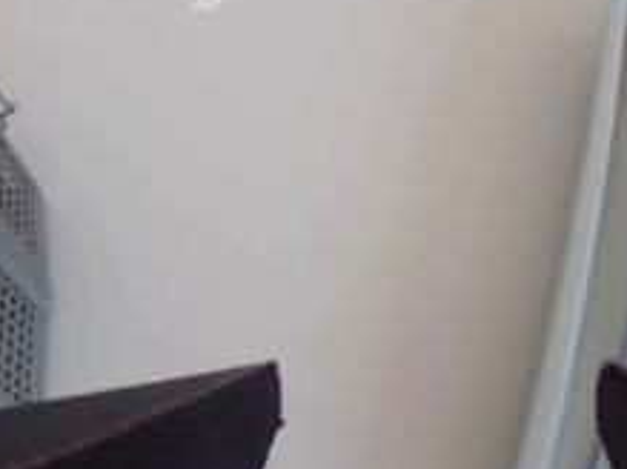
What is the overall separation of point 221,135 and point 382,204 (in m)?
0.102

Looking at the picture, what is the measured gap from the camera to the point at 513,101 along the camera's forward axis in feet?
1.097

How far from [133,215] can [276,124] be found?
9.1 cm

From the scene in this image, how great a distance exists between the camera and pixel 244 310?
0.291 m

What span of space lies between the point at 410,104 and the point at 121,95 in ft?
0.584

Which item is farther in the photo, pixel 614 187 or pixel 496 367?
pixel 614 187

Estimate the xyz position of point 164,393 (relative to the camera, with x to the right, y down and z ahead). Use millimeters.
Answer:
(-20, 21, 83)

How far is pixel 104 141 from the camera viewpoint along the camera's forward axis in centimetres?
36.6

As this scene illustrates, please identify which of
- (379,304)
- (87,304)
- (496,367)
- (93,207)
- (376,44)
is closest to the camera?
(496,367)

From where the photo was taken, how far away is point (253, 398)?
0.101 m

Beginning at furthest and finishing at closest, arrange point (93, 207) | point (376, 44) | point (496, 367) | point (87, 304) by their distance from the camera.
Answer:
point (376, 44) > point (93, 207) > point (87, 304) > point (496, 367)

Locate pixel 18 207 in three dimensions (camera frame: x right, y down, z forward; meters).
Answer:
(-0.147, -0.012, 0.299)

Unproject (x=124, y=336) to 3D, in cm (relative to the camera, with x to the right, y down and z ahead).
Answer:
(-8.9, 4.7, 29.3)

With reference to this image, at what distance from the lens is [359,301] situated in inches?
11.16

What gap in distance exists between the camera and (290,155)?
1.106 ft

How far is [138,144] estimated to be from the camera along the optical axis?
1.179 ft

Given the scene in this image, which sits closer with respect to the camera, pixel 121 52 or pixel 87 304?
pixel 87 304

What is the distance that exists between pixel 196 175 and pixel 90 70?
5.31 inches

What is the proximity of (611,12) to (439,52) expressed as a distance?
107 millimetres

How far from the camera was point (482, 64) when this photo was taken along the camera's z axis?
354mm

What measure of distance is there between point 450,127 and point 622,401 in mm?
254

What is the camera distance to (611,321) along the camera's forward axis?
0.837ft

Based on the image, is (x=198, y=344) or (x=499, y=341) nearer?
(x=499, y=341)
